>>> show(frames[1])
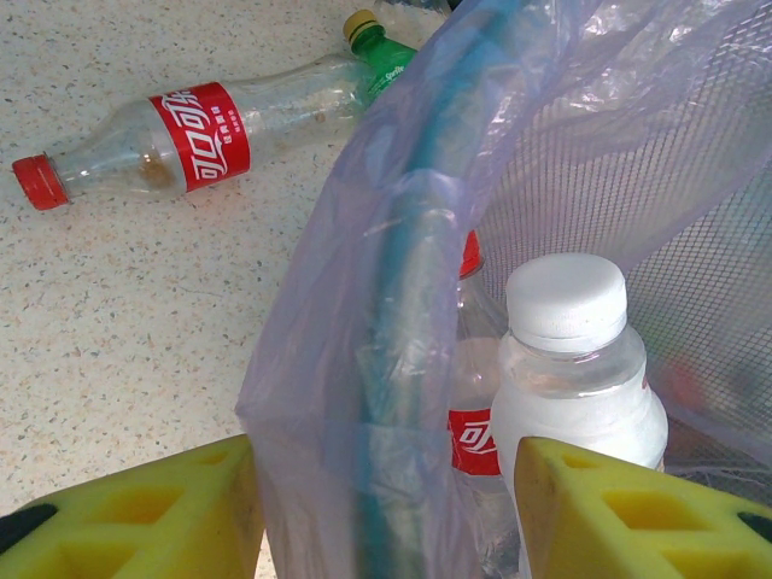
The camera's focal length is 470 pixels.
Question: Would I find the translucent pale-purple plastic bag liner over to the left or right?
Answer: right

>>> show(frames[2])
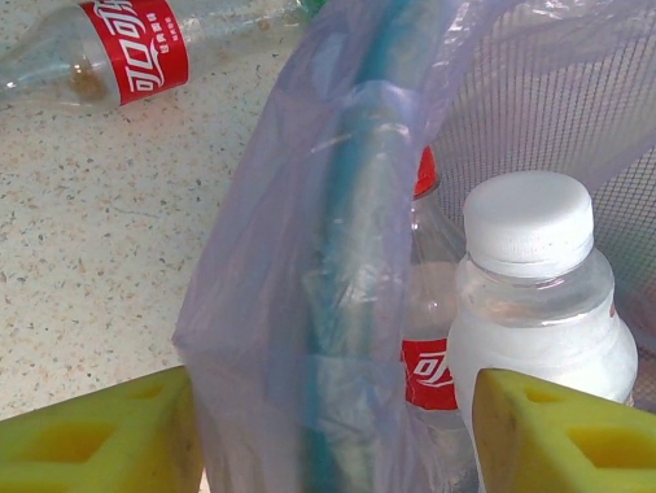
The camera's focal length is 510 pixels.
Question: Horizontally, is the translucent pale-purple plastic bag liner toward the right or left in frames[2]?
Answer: right

